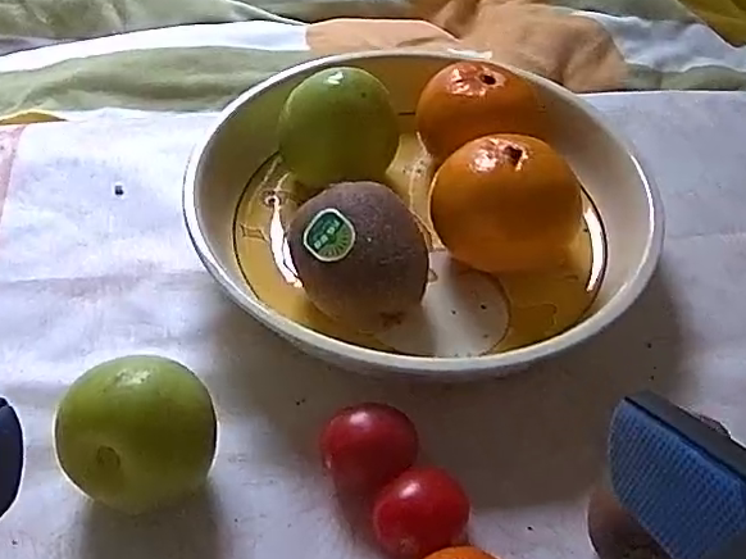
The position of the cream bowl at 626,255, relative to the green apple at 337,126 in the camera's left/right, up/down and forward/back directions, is 12.0 centimetres right, 5.5 centimetres down and 2.3 centimetres back.
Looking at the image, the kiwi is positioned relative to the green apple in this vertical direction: down.
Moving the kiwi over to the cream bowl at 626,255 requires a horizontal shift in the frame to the right.
